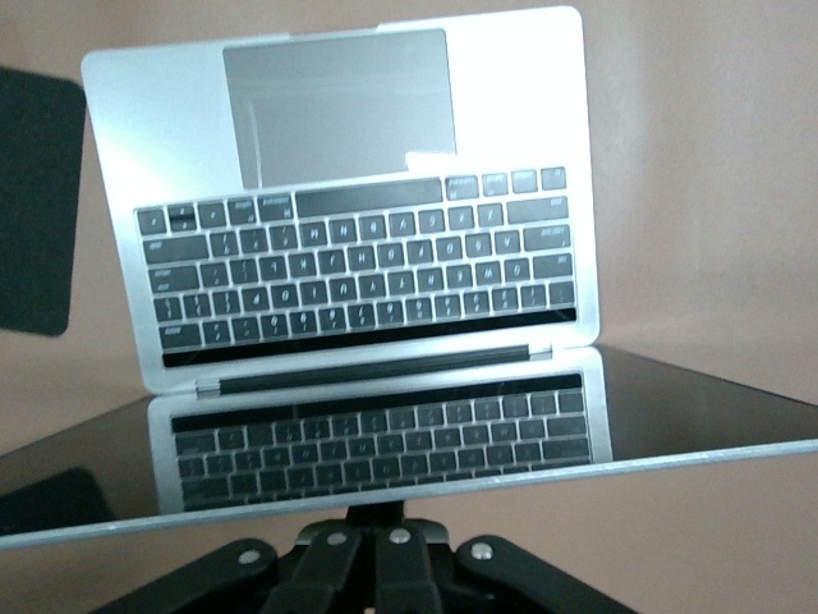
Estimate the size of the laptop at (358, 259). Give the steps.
Real size ≈ 30.3 cm
Edges: (125, 282), (593, 237)
Size in pixels = √((593 − 125)² + (282 − 237)²) = 470 px
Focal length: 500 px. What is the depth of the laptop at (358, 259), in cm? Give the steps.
Depth = focal length × real size / size in pixels = 500 × 30.3 / 470 = 32.2 cm
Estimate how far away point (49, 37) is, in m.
0.30
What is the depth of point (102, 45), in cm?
30.0
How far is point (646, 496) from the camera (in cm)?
35.5
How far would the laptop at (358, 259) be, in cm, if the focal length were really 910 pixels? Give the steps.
Depth = focal length × real size / size in pixels = 910 × 30.3 / 470 = 58.7 cm
